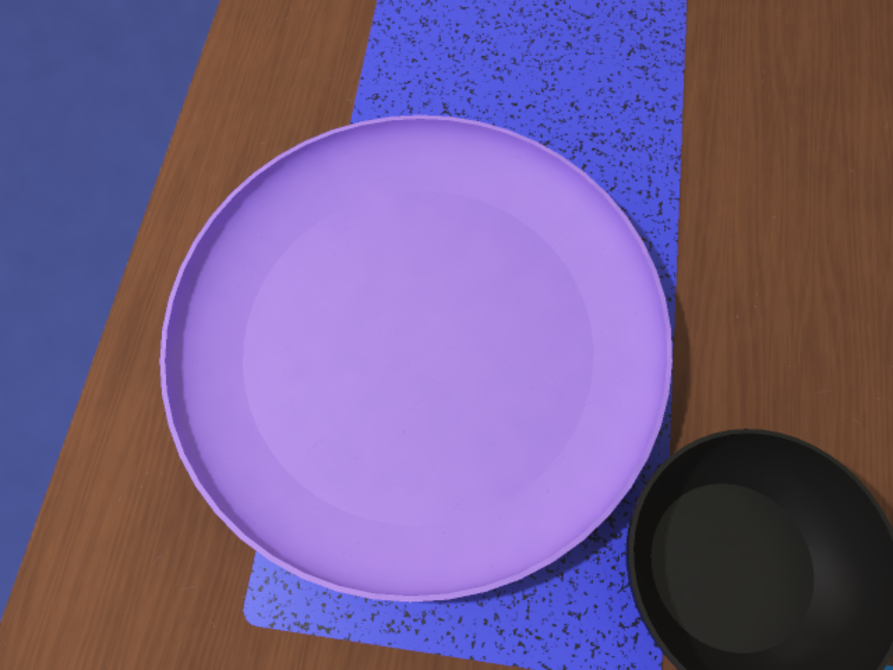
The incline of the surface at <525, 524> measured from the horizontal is 21°.
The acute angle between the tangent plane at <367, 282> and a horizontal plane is 0°.
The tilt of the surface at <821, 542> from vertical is 41°.
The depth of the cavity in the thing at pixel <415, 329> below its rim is 2.4 centimeters.
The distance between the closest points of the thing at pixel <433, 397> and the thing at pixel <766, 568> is 0.6 centimeters.
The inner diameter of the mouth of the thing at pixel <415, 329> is 25.6 centimeters.
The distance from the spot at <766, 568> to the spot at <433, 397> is 18.4 centimeters.
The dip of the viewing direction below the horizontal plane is 71°.
